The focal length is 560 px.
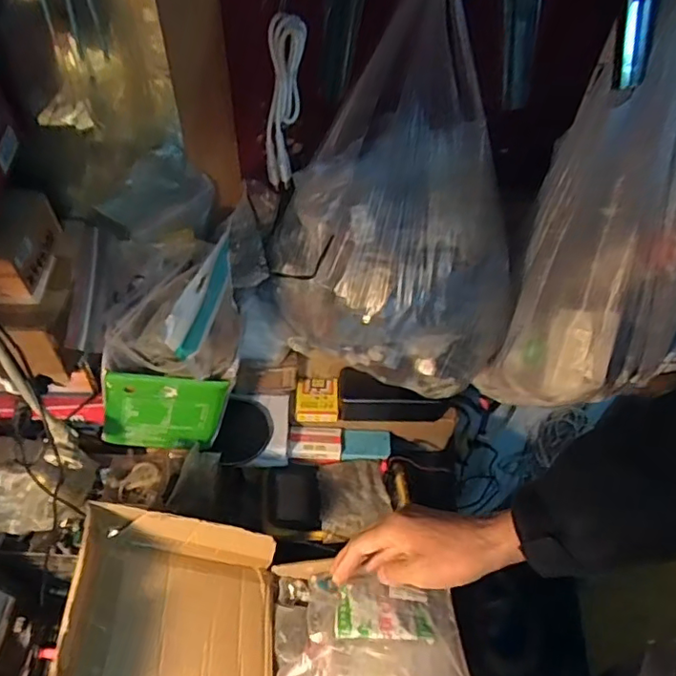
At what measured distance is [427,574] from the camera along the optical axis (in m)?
0.468

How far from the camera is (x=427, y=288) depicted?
1.671 feet

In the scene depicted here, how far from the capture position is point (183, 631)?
50.8cm

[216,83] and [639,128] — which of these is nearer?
[639,128]

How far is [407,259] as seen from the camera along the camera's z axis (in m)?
0.508

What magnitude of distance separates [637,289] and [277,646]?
49.3 centimetres

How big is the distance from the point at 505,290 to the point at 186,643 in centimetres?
45.8

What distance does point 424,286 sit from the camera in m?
0.510

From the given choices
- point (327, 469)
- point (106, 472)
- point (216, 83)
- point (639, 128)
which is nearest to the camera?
point (639, 128)

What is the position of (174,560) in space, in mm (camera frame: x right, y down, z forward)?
(-171, 232, 550)

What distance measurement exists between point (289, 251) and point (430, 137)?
0.572ft

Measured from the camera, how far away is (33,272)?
1.974 ft

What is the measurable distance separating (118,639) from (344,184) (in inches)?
17.82

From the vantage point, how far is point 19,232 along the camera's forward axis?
57.9cm

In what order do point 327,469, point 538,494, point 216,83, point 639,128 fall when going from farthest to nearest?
point 327,469, point 216,83, point 639,128, point 538,494

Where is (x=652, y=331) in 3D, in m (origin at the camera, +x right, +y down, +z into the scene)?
(0.294, -0.001, 0.565)

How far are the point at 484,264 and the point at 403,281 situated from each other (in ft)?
0.237

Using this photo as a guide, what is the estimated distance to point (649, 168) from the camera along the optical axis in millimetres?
503

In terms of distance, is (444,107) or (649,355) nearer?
(444,107)

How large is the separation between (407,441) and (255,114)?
46.0 centimetres

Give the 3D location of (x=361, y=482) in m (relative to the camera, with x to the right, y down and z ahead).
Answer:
(0.028, 0.189, 0.715)

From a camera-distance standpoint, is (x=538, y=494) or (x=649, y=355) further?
(x=649, y=355)

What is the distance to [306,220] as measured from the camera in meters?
0.510
